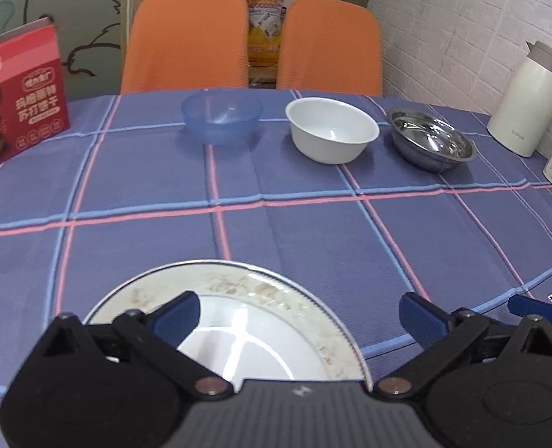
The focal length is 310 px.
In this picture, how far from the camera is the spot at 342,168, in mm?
~372mm
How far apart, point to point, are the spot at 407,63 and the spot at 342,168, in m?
~0.921m
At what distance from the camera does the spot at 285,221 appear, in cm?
~29.6cm
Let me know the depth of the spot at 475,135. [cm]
~53.5cm
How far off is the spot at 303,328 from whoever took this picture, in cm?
~19.1cm
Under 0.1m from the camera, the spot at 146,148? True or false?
false
